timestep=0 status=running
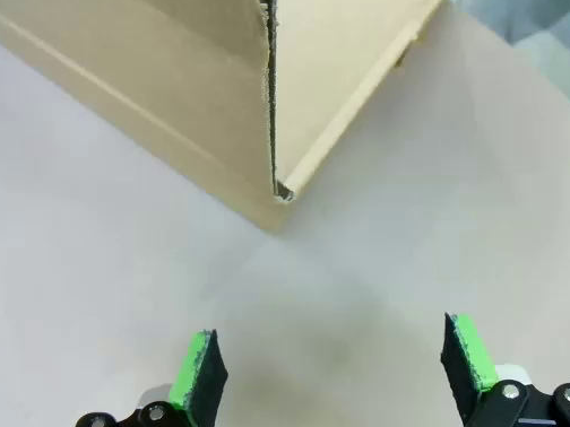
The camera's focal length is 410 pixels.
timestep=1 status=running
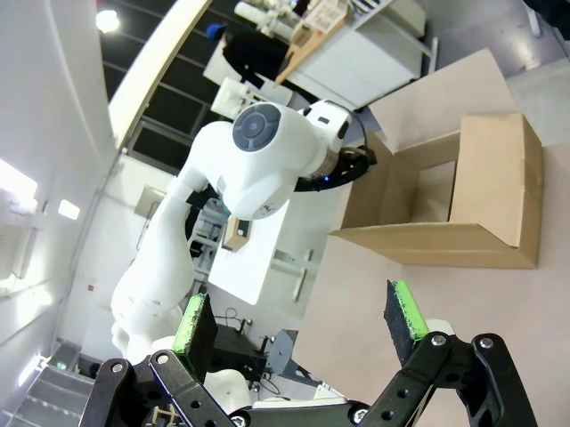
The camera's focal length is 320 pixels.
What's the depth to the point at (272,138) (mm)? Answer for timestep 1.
around 389 millimetres
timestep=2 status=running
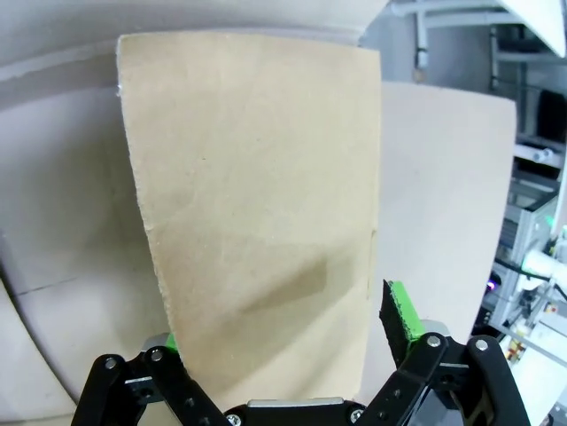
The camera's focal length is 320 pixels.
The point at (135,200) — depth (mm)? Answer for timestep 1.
around 5305 millimetres
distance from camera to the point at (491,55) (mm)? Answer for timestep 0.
around 284 millimetres
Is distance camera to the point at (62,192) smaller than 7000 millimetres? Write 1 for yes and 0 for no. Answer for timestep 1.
1
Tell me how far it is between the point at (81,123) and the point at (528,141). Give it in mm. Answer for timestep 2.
around 2433 millimetres
